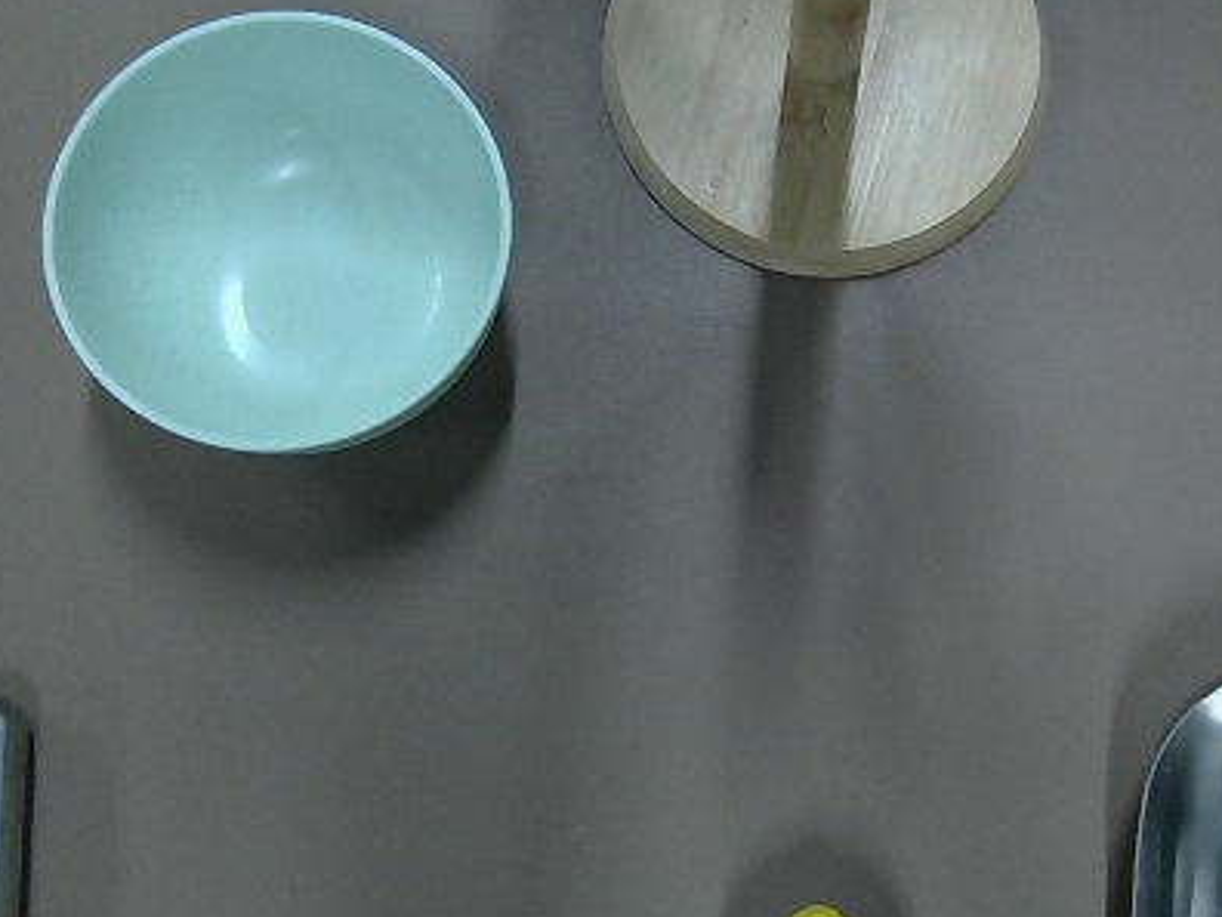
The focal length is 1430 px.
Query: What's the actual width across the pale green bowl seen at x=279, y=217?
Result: around 13.3 cm
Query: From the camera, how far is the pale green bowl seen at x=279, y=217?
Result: around 46.4 cm
